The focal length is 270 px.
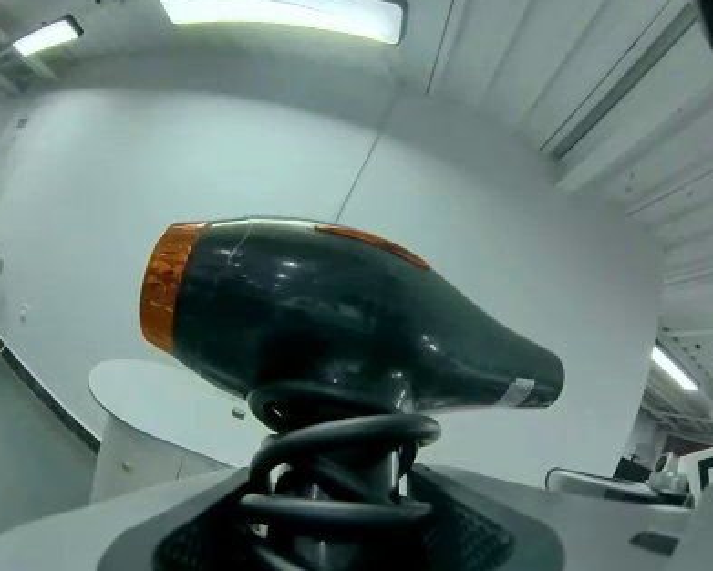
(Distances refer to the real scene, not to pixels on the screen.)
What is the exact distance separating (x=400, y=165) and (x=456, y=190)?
11.62 inches

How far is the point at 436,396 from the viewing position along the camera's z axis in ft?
0.35

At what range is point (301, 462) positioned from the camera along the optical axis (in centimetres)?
8.3

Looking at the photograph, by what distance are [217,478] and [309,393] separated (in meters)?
0.05

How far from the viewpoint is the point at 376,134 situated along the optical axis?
4.454ft

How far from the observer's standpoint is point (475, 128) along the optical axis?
4.625 ft

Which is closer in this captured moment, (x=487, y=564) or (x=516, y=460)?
(x=487, y=564)

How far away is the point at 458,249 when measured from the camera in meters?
1.24

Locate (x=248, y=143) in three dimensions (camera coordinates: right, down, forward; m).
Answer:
(-0.533, -0.748, 1.319)

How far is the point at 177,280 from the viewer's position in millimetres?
96

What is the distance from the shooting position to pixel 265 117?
1.36 metres

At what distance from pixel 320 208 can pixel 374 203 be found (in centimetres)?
24.8

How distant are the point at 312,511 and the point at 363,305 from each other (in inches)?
2.90

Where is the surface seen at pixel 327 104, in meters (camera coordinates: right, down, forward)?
(-0.140, -0.976, 1.391)

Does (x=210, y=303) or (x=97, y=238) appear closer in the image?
(x=210, y=303)

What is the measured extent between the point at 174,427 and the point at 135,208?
125.4cm

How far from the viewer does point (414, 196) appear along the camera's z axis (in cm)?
128.9

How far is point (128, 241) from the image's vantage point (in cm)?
118.2

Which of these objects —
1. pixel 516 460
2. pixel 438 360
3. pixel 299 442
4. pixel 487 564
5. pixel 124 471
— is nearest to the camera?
pixel 487 564

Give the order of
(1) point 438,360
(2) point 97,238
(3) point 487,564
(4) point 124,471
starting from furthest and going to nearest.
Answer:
1. (2) point 97,238
2. (4) point 124,471
3. (1) point 438,360
4. (3) point 487,564

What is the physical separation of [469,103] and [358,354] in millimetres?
1791

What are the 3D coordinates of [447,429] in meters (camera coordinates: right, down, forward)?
(0.406, 0.607, 1.055)

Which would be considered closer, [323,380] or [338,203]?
[323,380]
